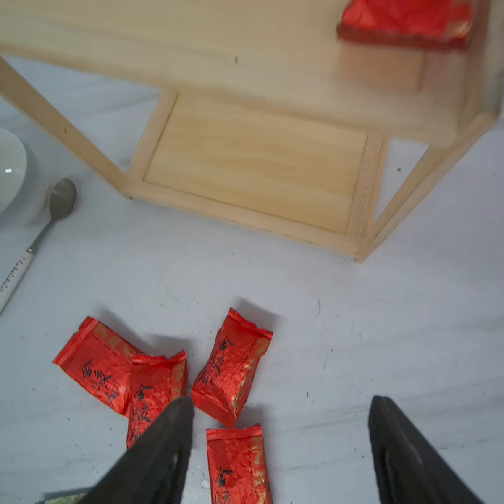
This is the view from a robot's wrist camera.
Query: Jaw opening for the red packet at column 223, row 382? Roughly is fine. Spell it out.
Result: two inches
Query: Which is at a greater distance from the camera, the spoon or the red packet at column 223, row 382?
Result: the spoon
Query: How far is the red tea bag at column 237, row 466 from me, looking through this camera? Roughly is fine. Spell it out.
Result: ten inches
